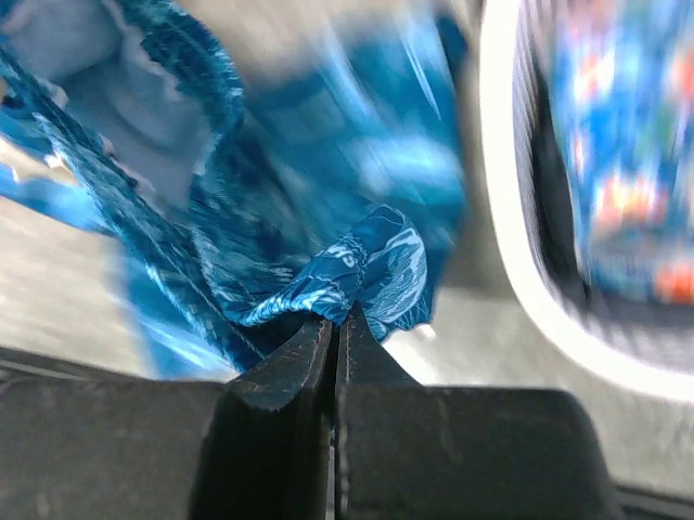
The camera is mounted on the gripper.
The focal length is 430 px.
Input: Who is nearer to the camera, pixel [1, 317] or pixel [265, 64]?
Output: Pixel [265, 64]
Input: Estimate, in the real 3D scene, the distance from pixel [385, 44] to pixel [495, 231].
Output: ~15.0cm
Input: Now find how far pixel [124, 376] is from pixel [120, 321].
Output: ~4.9cm
Input: Of pixel [124, 376] and pixel [495, 231], which is a longer way from the camera?
Output: Pixel [124, 376]
Input: the depth at pixel [385, 44]?
Output: ~29.5cm
